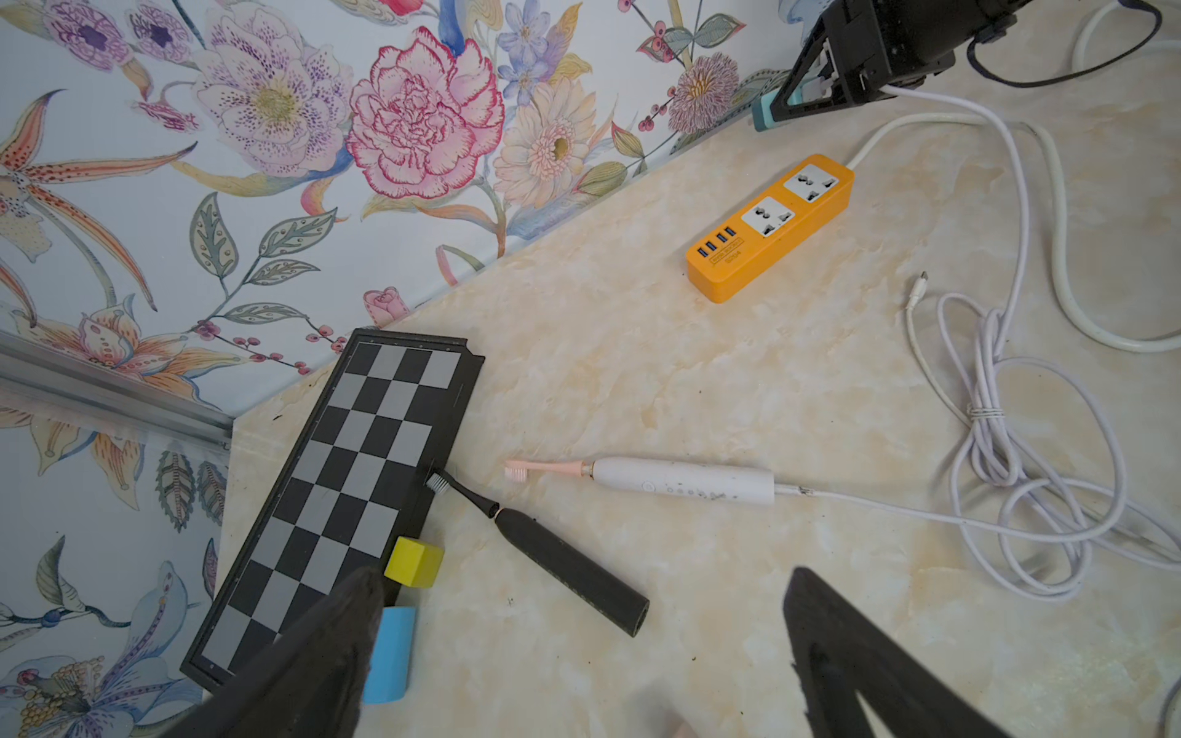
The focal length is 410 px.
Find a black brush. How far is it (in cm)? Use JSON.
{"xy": [569, 575], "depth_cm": 30.0}
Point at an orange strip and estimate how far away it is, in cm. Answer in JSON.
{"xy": [766, 229], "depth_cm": 37.2}
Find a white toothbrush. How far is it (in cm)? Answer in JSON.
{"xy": [683, 480], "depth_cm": 30.8}
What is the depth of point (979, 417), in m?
0.28
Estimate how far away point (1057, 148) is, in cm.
35.5
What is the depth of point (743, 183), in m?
0.44
